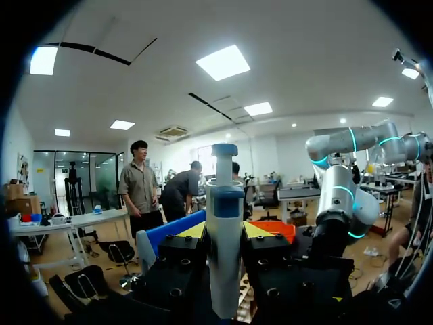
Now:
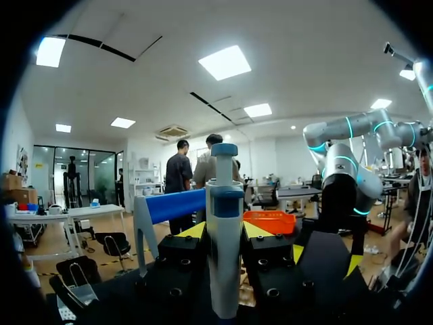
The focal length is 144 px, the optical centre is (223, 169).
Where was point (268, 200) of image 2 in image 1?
[269, 199]
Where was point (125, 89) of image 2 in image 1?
[122, 92]
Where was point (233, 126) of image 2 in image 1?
[233, 124]
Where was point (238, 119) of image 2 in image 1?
[238, 118]
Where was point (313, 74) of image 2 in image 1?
[314, 73]
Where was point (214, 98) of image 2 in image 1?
[213, 98]
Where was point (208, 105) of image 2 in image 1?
[207, 105]
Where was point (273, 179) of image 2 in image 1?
[275, 177]
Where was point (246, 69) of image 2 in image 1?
[245, 69]
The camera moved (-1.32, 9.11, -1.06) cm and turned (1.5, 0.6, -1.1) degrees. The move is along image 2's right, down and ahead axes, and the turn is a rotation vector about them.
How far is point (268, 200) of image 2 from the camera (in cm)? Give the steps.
In image 1: (269, 199)
Lens distortion: small
With the camera's turn undone = (269, 199) rotated by (-1.5, -0.6, 1.1) degrees = (267, 204)
Shift in y = 204 - 200 = 4 px, too small to triangulate
Estimated depth ≈ 285.8 cm
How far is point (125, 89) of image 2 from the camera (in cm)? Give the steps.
In image 1: (122, 92)
Lens distortion: too large to triangulate
Estimated depth ≈ 178.0 cm
